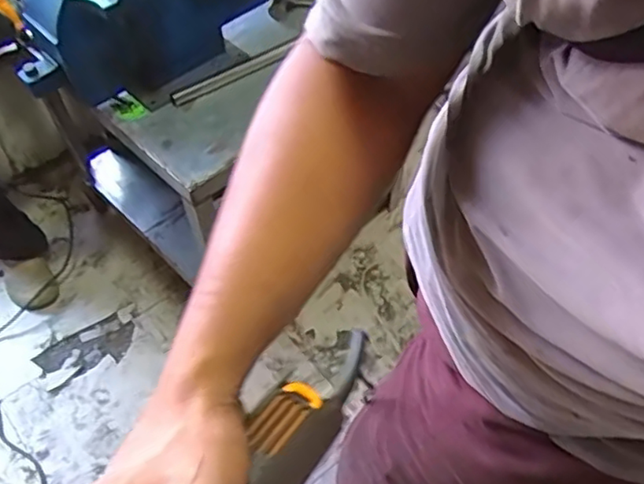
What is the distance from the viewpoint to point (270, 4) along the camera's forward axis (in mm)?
1297

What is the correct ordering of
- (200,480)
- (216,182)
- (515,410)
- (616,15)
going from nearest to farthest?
(616,15) < (200,480) < (515,410) < (216,182)

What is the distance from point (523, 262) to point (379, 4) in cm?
16.3

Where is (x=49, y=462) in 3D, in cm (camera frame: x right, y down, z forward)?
(-57.9, 47.1, 133.9)

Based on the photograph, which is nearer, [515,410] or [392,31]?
[392,31]

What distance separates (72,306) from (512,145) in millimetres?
1433

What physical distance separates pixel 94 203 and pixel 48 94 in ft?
2.42

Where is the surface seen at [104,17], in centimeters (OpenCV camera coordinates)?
(-33.4, -34.4, 99.1)

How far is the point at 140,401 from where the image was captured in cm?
139.9

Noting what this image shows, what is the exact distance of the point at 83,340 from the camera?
1.52 m

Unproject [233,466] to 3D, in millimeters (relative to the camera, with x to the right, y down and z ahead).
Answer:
(-45, 116, 319)

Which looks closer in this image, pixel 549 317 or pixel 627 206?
pixel 627 206

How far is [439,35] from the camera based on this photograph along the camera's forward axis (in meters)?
0.36

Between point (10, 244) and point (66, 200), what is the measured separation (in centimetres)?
24.2

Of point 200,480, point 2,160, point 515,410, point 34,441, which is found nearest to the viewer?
point 200,480

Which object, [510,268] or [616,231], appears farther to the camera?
[510,268]

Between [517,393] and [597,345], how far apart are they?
0.443 feet

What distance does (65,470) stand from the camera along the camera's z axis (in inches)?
52.43

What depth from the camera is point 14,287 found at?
1.59m

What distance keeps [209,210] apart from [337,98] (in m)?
0.79

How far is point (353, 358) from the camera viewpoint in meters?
0.45

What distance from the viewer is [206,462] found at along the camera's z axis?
311 mm

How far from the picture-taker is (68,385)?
144.9 cm
